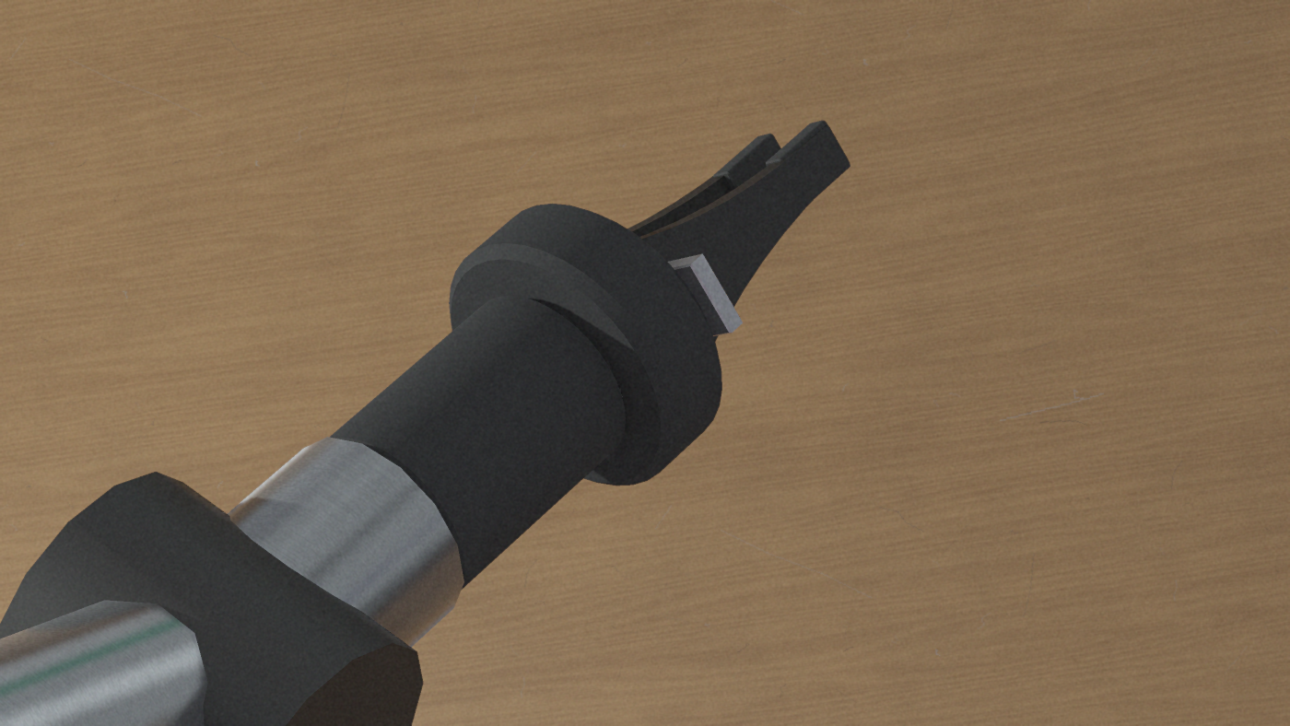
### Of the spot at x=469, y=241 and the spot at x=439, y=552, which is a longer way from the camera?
The spot at x=469, y=241.

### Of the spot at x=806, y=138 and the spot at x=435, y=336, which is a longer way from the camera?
The spot at x=435, y=336.

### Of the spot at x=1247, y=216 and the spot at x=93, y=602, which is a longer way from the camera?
The spot at x=1247, y=216.

